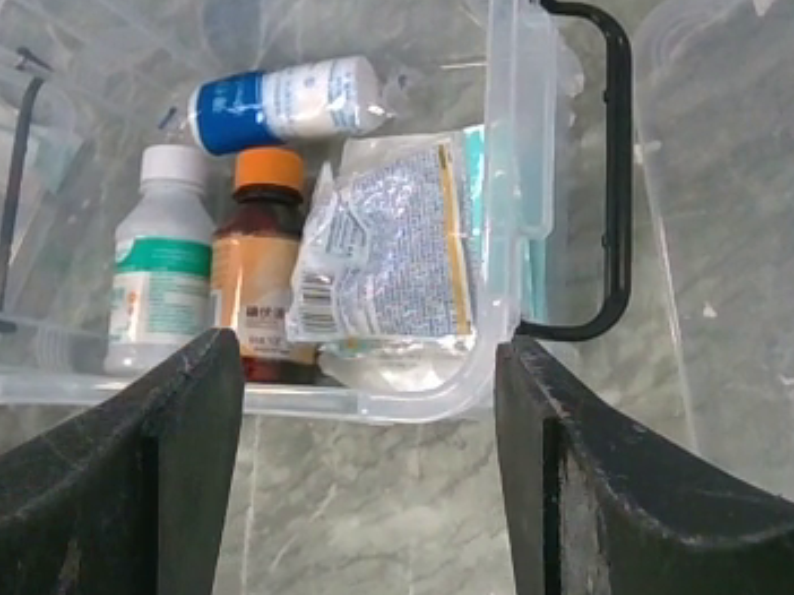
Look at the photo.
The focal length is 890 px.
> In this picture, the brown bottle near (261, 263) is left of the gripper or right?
left
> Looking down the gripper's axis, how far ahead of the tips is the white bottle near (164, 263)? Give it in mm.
146 millimetres
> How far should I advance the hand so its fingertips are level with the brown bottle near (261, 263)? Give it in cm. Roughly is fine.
14 centimetres
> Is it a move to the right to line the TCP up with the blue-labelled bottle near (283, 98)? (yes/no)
no
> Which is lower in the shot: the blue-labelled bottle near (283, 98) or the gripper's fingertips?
the gripper's fingertips
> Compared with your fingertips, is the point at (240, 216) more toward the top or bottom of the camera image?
top
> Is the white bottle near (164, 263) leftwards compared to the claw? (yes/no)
yes
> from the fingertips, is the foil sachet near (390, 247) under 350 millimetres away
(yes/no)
yes
